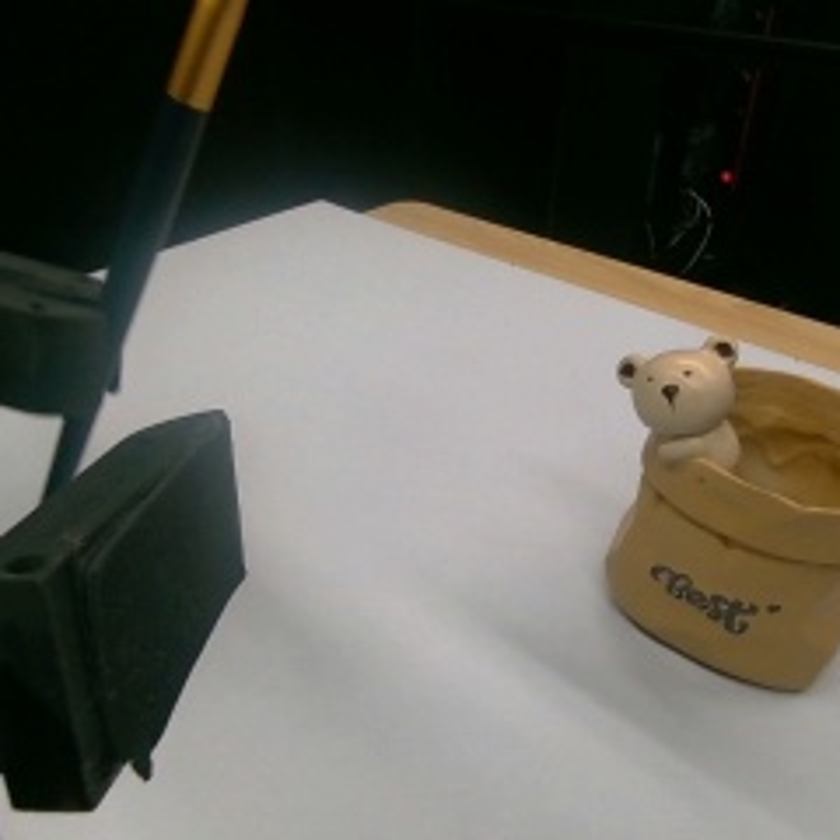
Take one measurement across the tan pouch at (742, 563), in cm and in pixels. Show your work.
Actual size ≈ 9.7 cm
Edge pixels: (703, 664), (813, 384)
Size in the image = √((813 - 703)² + (664 - 384)²) = 301 px
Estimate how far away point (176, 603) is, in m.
0.08
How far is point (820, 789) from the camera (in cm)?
21.3
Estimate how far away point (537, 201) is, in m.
1.52
